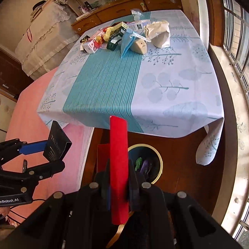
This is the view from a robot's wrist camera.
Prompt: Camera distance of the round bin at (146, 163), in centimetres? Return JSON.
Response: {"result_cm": 73.7}

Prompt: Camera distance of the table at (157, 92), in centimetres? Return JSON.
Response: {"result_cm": 22.2}

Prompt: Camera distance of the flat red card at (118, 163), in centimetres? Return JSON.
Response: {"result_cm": 8.2}

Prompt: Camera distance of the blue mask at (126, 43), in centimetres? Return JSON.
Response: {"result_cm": 25.9}

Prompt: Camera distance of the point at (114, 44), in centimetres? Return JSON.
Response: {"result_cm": 31.0}

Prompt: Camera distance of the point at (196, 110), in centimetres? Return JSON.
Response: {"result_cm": 18.0}

